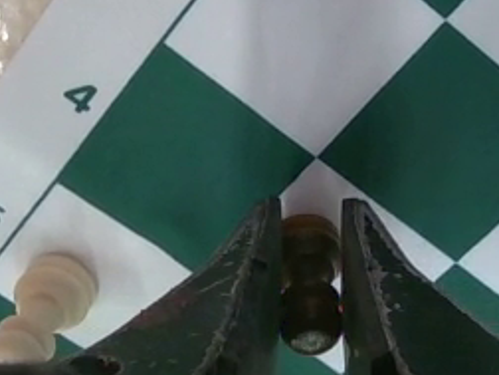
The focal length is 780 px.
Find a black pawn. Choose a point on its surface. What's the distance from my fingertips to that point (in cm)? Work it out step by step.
Where the fingertips would meet: at (313, 215), depth ≈ 14.9 cm
Black pawn: at (307, 237), depth ≈ 15.2 cm
Forward = object depth − fingertip depth = 15.2 − 14.9 = 0.3 cm
Right of the fingertips ≈ -0.1 cm
Down from the fingertips ≈ 0.5 cm
Straight-line distance = √(forward² + right² + down²) = √(0.3² + (-0.1)² + 0.5²) = 0.6 cm
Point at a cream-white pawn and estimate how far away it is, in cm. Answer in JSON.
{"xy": [58, 290], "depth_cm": 16.0}
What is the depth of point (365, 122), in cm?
14.9
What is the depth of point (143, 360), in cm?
7.5
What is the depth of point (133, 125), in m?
0.153
